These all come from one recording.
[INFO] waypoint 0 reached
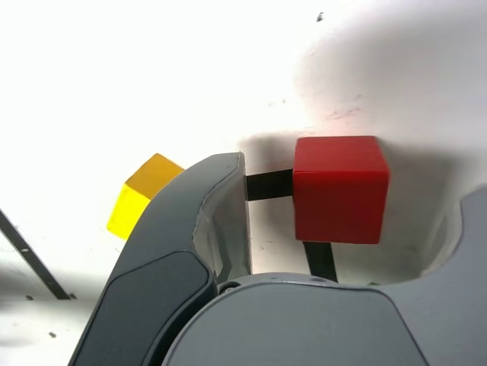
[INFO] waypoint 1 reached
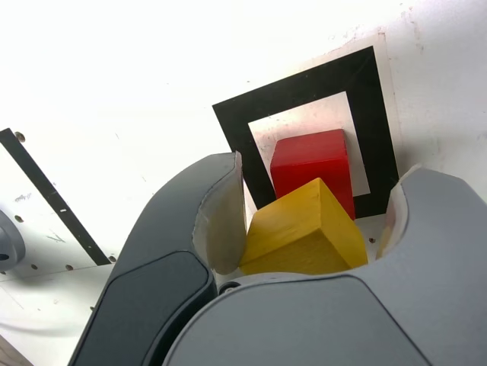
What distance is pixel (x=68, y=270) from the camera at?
~0.318m.
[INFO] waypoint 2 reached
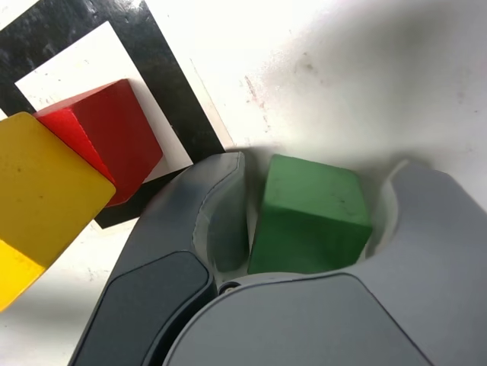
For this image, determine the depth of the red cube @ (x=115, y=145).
~0.115m.
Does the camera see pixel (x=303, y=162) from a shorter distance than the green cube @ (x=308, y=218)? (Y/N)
N.
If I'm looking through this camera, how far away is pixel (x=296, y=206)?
~0.106m.
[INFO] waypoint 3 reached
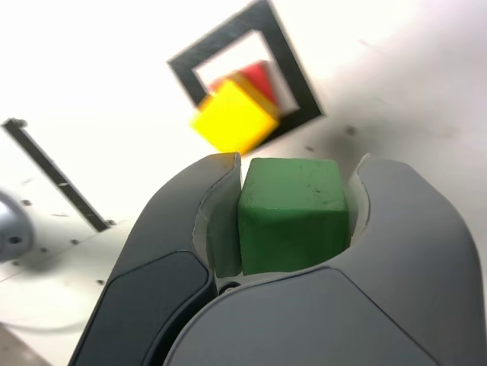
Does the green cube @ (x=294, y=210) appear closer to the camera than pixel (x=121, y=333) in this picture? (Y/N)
N.
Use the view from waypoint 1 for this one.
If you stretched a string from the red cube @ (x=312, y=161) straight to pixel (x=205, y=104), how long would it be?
~0.081m.
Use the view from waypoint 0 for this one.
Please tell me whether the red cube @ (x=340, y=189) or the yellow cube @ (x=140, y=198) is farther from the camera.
The yellow cube.
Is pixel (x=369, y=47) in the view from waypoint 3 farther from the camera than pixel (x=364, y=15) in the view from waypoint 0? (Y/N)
Y.
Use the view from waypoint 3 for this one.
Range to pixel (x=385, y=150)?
~0.262m.
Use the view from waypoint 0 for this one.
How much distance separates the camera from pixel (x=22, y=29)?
~0.169m.
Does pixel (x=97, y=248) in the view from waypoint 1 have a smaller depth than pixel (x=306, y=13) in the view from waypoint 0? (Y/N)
N.
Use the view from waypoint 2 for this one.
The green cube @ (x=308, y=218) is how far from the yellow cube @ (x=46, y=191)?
~0.085m.
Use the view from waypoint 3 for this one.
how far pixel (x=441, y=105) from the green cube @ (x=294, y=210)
~0.212m.
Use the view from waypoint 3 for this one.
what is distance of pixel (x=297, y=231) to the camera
~0.106m.
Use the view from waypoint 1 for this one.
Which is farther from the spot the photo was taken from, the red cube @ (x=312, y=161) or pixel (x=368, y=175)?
Pixel (x=368, y=175).
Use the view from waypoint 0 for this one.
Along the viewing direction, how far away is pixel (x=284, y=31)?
~0.139m.
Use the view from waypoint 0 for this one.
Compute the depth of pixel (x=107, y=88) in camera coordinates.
~0.175m.
